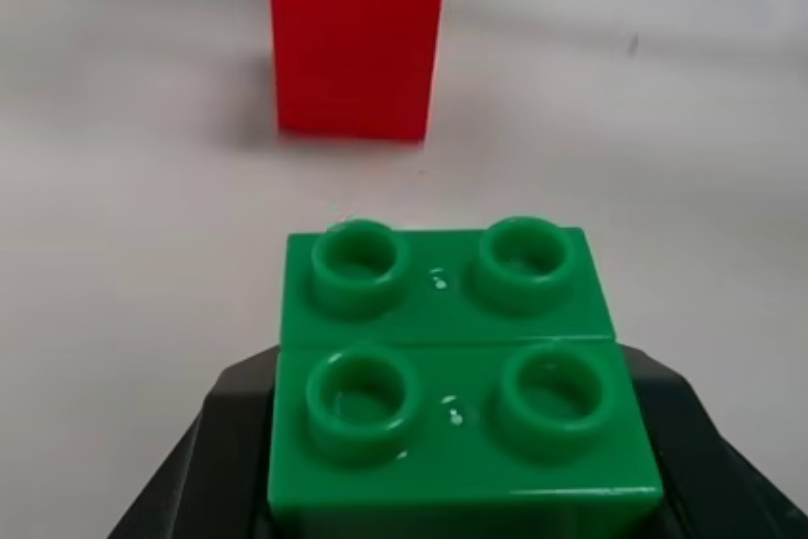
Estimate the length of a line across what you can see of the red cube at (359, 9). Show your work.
Actual span ≈ 3.4 cm
Edges: (269, 4), (441, 15)
Span in the image = sqrt((441 - 269)^2 + (15 - 4)^2) = 172 px
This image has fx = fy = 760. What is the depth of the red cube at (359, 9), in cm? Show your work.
Distance from the camera = focal length * actual span / span in the image = 760 * 3.4 / 172 = 15.0 cm
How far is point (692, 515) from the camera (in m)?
0.062
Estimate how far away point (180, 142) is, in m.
0.164
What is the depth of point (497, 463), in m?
0.066
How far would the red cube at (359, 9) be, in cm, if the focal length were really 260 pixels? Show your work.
Distance from the camera = focal length * actual span / span in the image = 260 * 3.4 / 172 = 5.1 cm
